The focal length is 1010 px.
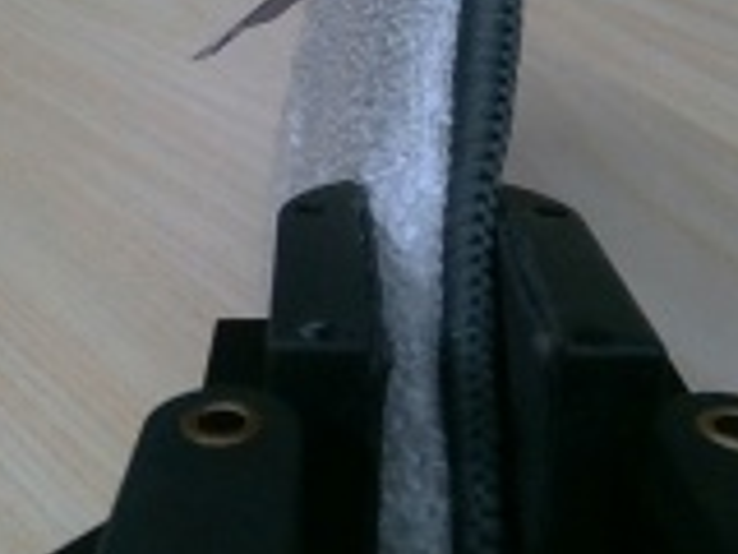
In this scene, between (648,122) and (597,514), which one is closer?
(597,514)

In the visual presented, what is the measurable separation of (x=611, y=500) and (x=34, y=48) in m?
0.19

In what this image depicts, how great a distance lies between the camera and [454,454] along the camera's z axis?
87 millimetres

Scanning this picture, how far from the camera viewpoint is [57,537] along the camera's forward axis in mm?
172

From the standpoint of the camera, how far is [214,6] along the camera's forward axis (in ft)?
0.74

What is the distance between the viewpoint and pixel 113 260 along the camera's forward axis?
197 millimetres

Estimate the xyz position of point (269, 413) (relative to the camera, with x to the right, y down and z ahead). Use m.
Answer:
(-0.007, 0.010, 0.072)

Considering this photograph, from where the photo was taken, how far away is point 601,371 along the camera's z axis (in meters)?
0.07

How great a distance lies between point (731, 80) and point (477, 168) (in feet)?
0.42

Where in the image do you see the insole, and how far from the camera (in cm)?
[412,6], 11.7 cm

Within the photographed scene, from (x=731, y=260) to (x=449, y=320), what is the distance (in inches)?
4.41

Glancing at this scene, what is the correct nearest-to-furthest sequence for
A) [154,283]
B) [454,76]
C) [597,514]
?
1. [597,514]
2. [454,76]
3. [154,283]

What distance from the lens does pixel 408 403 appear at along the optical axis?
0.09 m

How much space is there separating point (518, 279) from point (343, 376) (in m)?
0.02

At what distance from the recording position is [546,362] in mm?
75

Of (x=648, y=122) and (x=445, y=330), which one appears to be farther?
(x=648, y=122)

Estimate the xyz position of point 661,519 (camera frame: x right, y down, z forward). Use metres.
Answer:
(0.019, 0.016, 0.068)

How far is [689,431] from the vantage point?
0.07 meters
